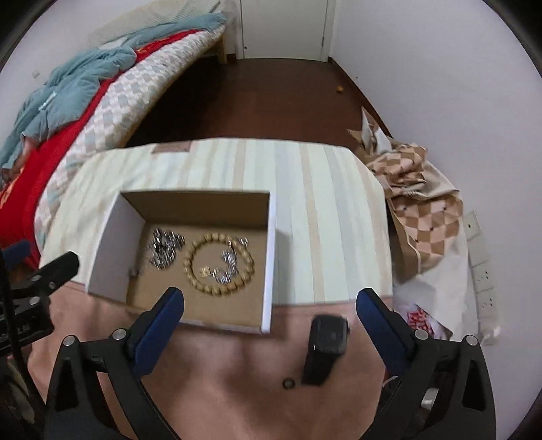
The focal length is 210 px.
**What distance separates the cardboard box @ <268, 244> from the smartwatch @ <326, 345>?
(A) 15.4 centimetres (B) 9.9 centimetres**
B

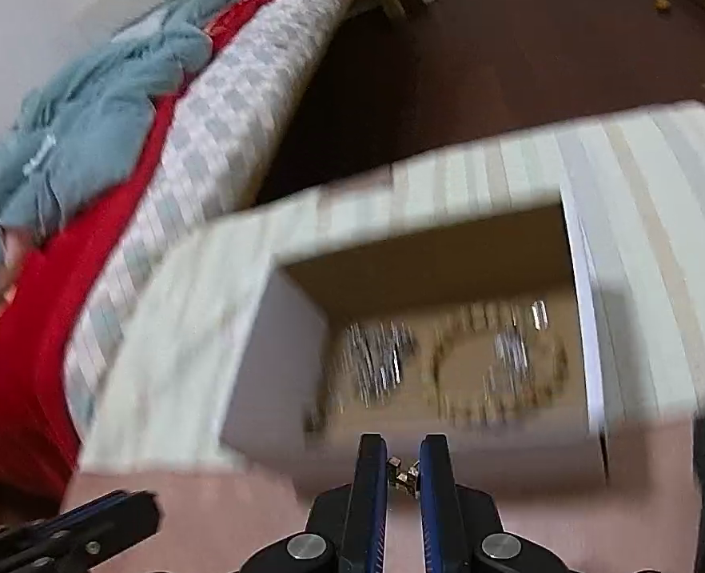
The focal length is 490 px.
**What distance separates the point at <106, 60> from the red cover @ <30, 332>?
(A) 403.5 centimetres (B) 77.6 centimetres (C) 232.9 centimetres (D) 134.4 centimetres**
B

